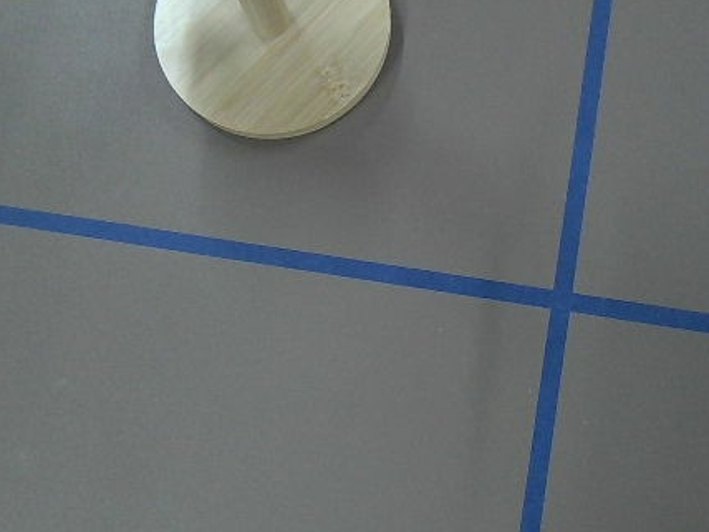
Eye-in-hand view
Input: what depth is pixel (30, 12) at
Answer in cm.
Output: Approx. 44.8 cm.
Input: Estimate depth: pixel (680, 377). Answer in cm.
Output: Approx. 37.8 cm.
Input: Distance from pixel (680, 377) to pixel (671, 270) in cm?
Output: Approx. 5.4 cm.
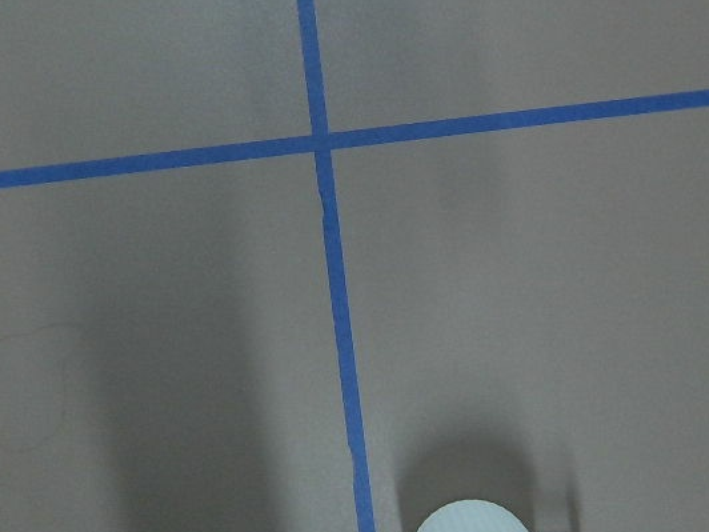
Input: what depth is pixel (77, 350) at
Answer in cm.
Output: Approx. 37.1 cm.
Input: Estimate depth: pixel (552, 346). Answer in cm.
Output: Approx. 36.7 cm.
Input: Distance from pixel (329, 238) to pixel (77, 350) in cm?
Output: Approx. 16.4 cm.
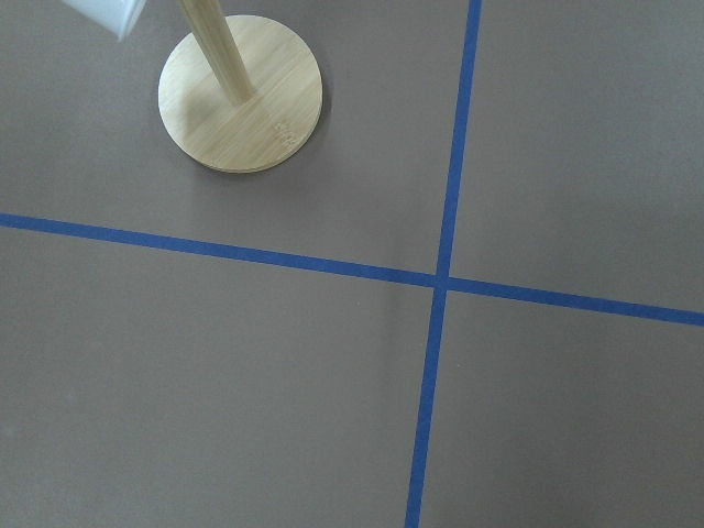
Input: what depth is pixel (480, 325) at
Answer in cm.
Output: Approx. 38.3 cm.
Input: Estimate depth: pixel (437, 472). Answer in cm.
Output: Approx. 37.0 cm.
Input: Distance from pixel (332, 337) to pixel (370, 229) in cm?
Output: Approx. 8.7 cm.
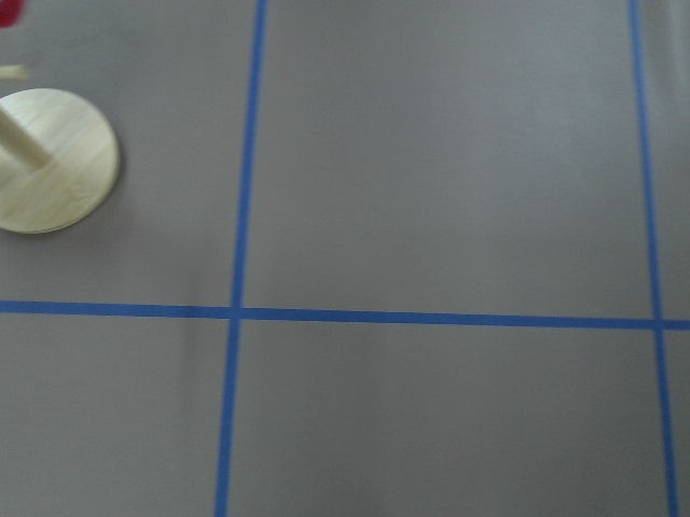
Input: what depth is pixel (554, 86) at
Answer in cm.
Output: Approx. 52.3 cm.
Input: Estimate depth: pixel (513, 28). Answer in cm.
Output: Approx. 52.9 cm.
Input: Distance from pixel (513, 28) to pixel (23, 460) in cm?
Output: Approx. 60.4 cm.
